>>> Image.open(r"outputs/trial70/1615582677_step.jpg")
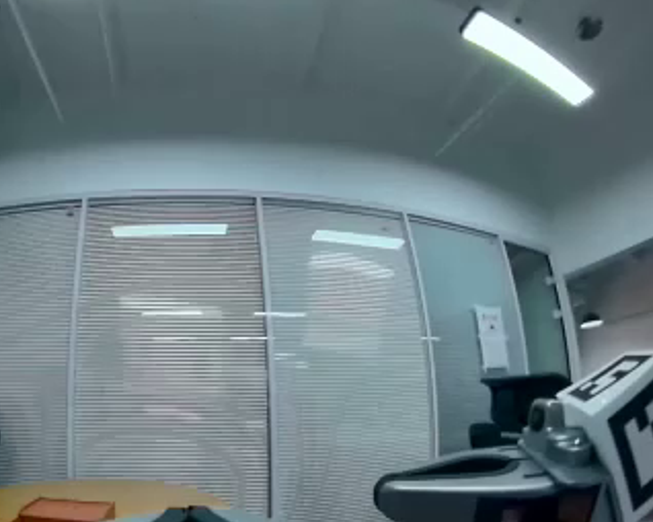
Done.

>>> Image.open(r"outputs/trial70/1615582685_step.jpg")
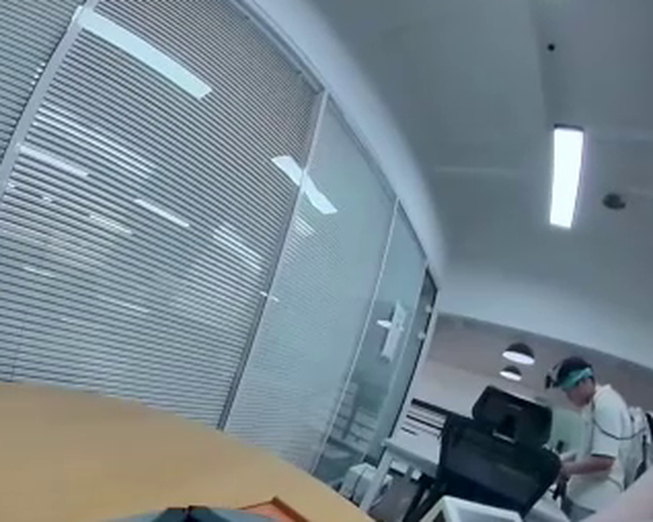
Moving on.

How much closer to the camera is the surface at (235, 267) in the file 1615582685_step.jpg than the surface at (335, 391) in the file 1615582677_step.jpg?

0.51 m

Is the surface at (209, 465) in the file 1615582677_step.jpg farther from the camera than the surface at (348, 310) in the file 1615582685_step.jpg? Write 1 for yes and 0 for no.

0

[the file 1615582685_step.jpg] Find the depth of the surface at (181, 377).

1.02 m

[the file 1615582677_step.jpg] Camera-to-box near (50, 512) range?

0.38 m

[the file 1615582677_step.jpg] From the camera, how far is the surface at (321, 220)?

2.22 m

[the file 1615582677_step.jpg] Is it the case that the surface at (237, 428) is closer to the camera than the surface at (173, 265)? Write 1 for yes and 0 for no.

1

